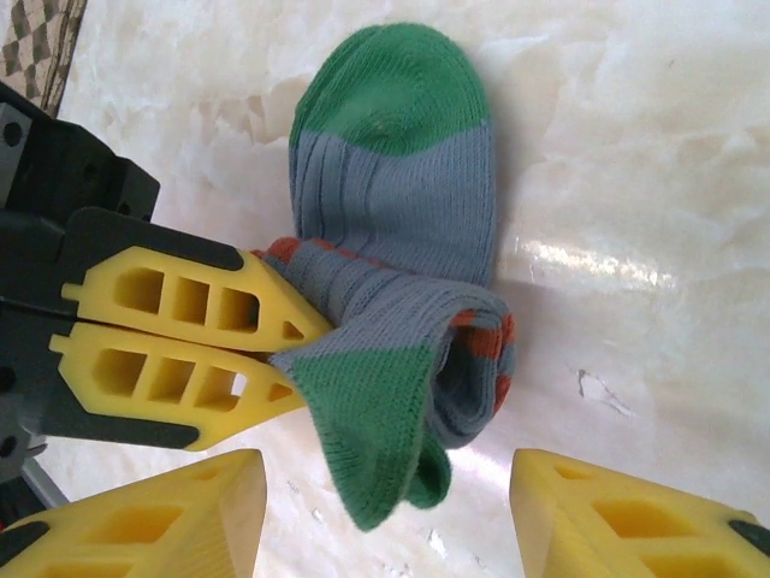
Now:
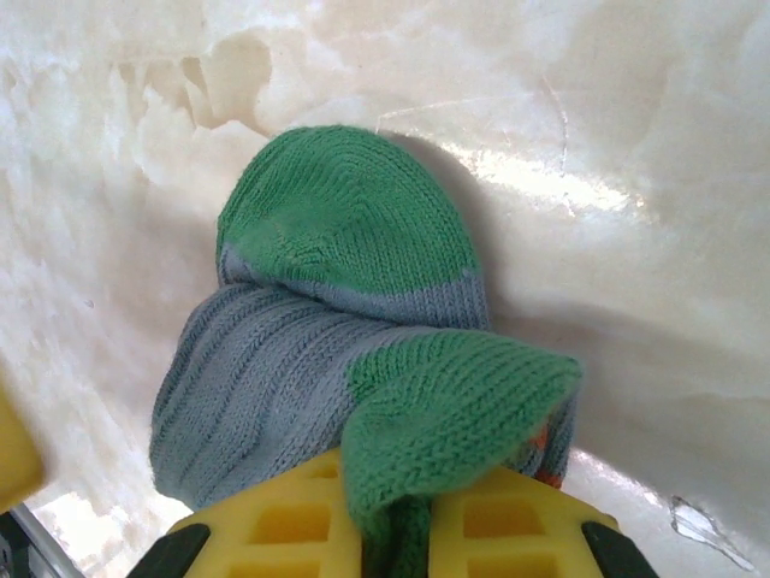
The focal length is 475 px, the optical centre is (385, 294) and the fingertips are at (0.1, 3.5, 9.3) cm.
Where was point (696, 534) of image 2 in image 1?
[594, 394]
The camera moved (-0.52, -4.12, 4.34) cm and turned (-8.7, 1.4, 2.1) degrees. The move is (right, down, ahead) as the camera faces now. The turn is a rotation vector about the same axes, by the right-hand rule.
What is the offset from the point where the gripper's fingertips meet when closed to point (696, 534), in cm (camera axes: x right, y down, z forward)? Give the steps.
Match in image 1: (594, 394)
Lens distortion: small
Corrected for the turn = (594, 394) rotated by (8.7, -1.4, -2.1) degrees = (579, 313)
Shift in y = 313 - 534 = -221 px
Pixels from centre = 313 - 294 = 19 px
Depth = (focal length × move down - pixels from centre × move ahead) / shift = (475 × (-4.12) - 19 × 4.34) / (-221) = (-1957 - 82.46) / (-221) = -2039.46 / (-221) = 9.2 cm
Right of the camera = (x - centre x) × depth / focal length = (696 - 385) × 9.2 / 475 = 6.0 cm
Down from the camera = (y - centre y) × depth / focal length = (534 - 294) × 9.2 / 475 = 4.6 cm
From the fingertips = (right, down, depth) - fingertips = (6.0, 4.6, 9.2) - (0.1, 3.5, 9.3) = (5.9, 1.1, -0.1) cm
Would the fingertips close on that exact spot? no
